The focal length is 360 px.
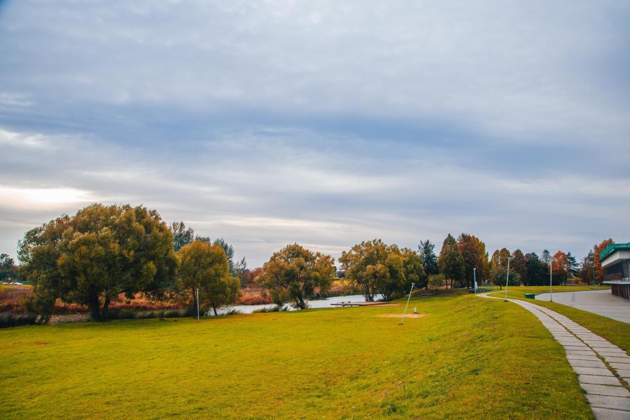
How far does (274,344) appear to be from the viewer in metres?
25.1

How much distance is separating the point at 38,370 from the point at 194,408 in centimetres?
1158

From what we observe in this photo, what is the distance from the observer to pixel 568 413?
25.8 feet

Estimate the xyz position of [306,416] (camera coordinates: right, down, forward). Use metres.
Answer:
(-0.28, 7.05, 12.20)

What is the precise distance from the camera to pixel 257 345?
2453 cm

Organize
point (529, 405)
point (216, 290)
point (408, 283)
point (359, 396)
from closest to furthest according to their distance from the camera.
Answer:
point (529, 405) < point (359, 396) < point (216, 290) < point (408, 283)

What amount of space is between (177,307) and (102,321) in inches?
889

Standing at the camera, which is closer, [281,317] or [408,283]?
[281,317]

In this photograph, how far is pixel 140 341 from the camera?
2738cm

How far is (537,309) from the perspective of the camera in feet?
86.9

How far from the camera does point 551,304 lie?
30750 mm

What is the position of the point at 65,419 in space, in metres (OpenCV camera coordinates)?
(-8.72, 7.34, 12.48)

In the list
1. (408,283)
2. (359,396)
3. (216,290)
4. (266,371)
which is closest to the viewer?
(359,396)

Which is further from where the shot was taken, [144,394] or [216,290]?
[216,290]

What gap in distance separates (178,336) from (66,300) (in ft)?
61.2

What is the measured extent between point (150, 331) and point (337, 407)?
1072 inches

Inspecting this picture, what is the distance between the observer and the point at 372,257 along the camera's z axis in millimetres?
71000

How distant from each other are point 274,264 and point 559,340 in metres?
50.2

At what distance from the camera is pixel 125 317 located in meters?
46.2

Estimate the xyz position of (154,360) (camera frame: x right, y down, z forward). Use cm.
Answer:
(-936, 876, 2080)

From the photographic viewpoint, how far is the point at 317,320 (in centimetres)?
3972

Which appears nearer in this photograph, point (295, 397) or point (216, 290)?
point (295, 397)

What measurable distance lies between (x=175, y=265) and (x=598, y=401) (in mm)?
47431
